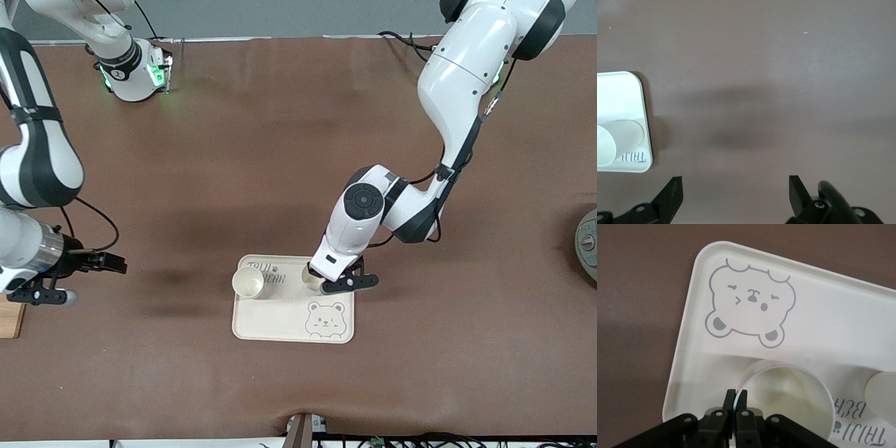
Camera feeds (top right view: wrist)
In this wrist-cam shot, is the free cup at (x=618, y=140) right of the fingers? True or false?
false
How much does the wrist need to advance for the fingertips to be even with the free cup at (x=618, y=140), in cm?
15.7 cm
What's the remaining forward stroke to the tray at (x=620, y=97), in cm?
22.9 cm
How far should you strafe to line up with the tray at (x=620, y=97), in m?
left by 0.258 m
